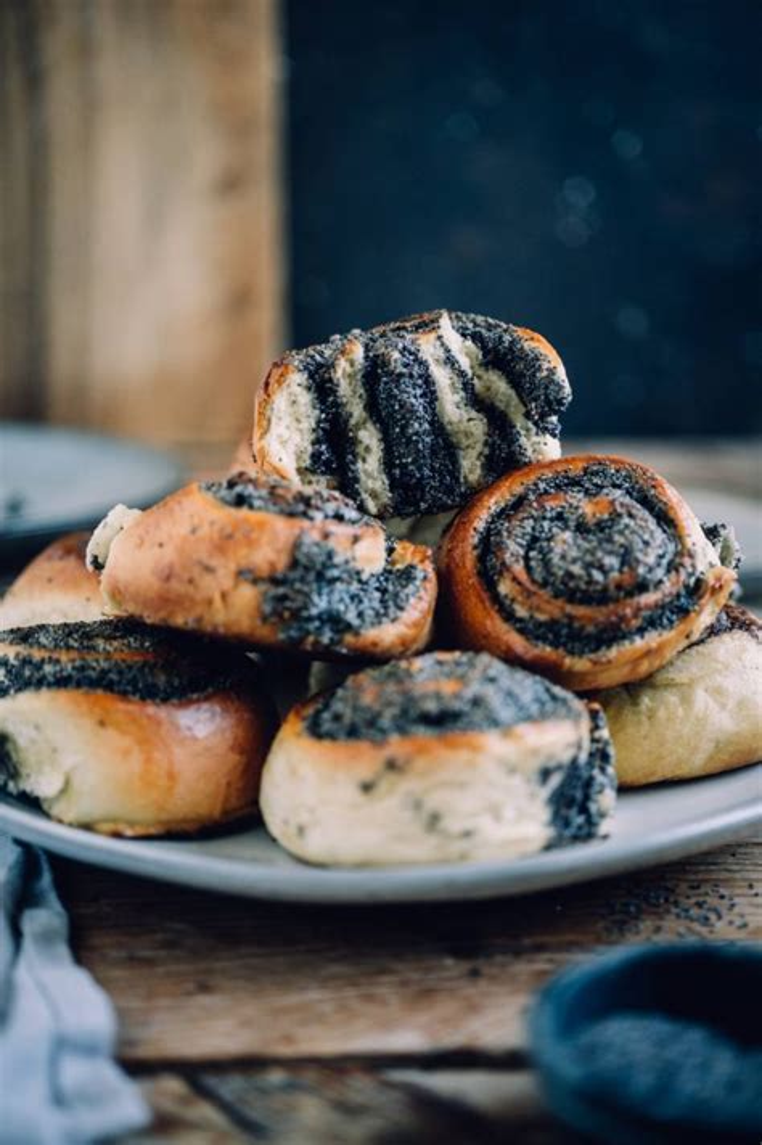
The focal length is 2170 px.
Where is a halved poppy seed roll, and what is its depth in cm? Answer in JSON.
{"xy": [439, 766], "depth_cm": 48.9}
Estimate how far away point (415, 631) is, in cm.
53.3
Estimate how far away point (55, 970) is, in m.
0.486
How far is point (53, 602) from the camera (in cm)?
64.4
